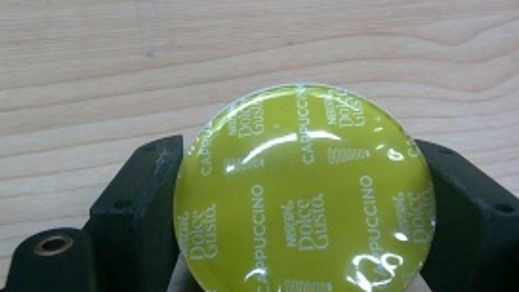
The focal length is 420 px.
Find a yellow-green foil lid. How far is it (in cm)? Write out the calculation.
Pixel: (306, 208)
Edges: (174, 209), (434, 209)
Apparent span = 434 − 174 = 260 px
Physical span ≈ 4.8 cm
Distance = focal length × physical span ÷ apparent span = 420 × 4.8 ÷ 260 = 7.8 cm
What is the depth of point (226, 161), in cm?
7.9
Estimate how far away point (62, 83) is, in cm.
15.4
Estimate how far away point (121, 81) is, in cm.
15.4
